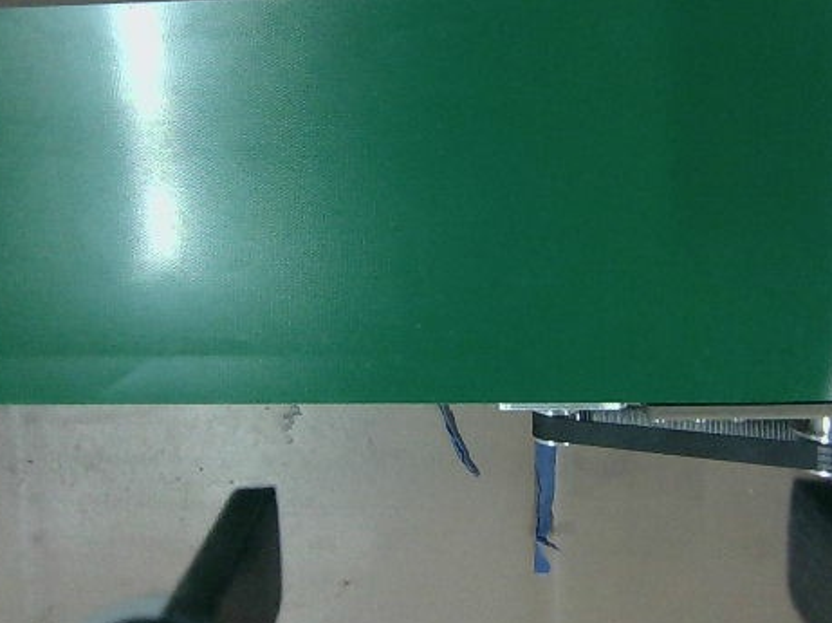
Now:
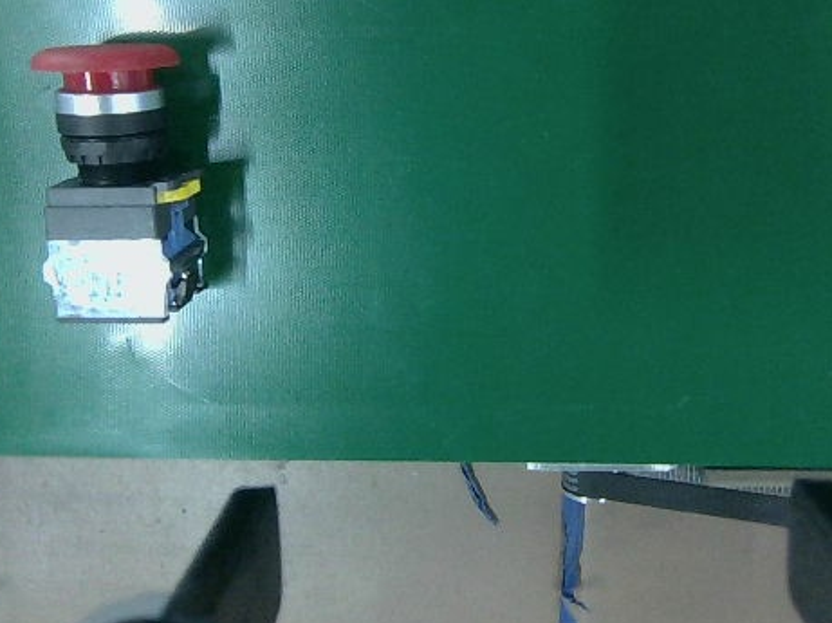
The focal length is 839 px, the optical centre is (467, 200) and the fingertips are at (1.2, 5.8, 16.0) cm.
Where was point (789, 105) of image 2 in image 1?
[713, 100]
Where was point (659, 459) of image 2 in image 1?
[612, 398]
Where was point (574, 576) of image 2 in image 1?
[547, 522]
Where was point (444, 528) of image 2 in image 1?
[432, 480]
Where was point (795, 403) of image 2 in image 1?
[725, 349]
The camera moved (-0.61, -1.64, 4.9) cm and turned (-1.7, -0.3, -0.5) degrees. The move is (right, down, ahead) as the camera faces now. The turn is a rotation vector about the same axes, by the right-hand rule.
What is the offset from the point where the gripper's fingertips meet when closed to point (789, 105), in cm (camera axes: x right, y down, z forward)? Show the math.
In image 1: (713, 100)
Lens distortion: small
With the camera's turn undone = (713, 100) rotated by (1.7, 0.3, 0.5) degrees = (720, 77)
Shift in x = 720 - 789 = -69 px
Pixels from centre = 720 - 467 = 253 px
Depth = (focal length * move right - pixels from centre * move ahead) / shift = (839 * (-0.61) - 253 * 4.9) / (-69) = (-511.79 - 1239.7) / (-69) = -1751.49 / (-69) = 25.4 cm
Right of the camera = (x - centre x) * depth / focal length = (789 - 467) * 25.4 / 839 = 9.7 cm
Down from the camera = (y - centre y) * depth / focal length = (105 - 200) * 25.4 / 839 = -2.9 cm
Offset = (right, down, depth) - fingertips = (9.7, -2.9, 25.4) - (1.2, 5.8, 16.0) = (8.5, -8.7, 9.4) cm
Would closing now pinch that exact spot? no
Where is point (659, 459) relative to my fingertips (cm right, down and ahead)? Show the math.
In image 1: (612, 398)
Lens distortion: small
With the camera's turn undone = (612, 398) rotated by (1.7, 0.3, 0.5) degrees = (614, 373)
Shift in y = 373 - 459 = -86 px
Pixels from centre = 373 - 200 = 173 px
Depth = (focal length * move down - pixels from centre * move ahead) / shift = (839 * (-1.64) - 173 * 4.9) / (-86) = (-1375.96 - 847.7) / (-86) = -2223.66 / (-86) = 25.9 cm
Right of the camera = (x - centre x) * depth / focal length = (659 - 467) * 25.9 / 839 = 5.9 cm
Down from the camera = (y - centre y) * depth / focal length = (459 - 200) * 25.9 / 839 = 8.0 cm
Offset = (right, down, depth) - fingertips = (5.9, 8.0, 25.9) - (1.2, 5.8, 16.0) = (4.7, 2.2, 9.9) cm
Would closing now pinch that exact spot? no
